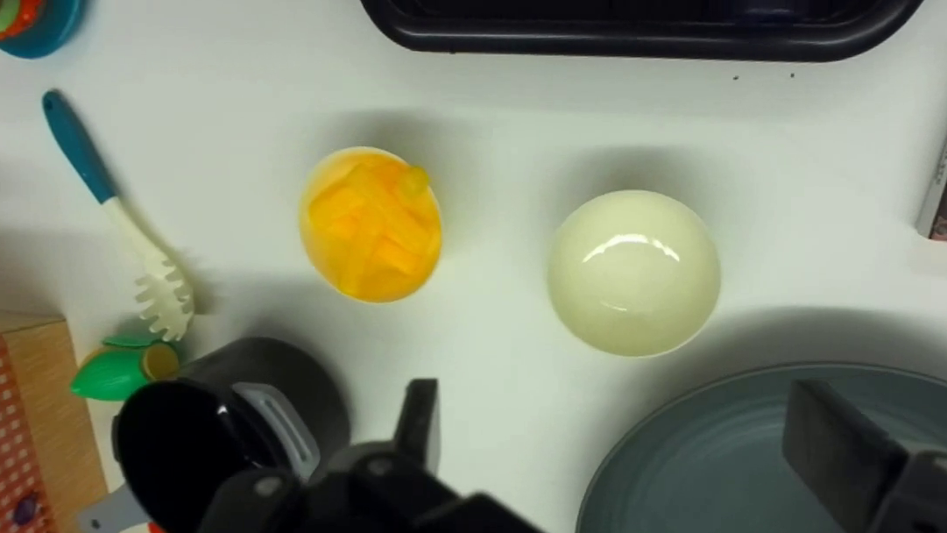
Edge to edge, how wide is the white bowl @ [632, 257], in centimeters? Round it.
I'd put it at 9cm.

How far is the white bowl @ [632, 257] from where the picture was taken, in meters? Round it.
I'd estimate 0.34m.

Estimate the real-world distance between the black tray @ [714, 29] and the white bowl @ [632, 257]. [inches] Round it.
That's roughly 5in.

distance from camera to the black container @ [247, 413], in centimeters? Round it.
Maybe 35cm.

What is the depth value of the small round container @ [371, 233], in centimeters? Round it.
That's 33cm.

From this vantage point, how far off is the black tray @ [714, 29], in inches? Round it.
Maybe 10in.

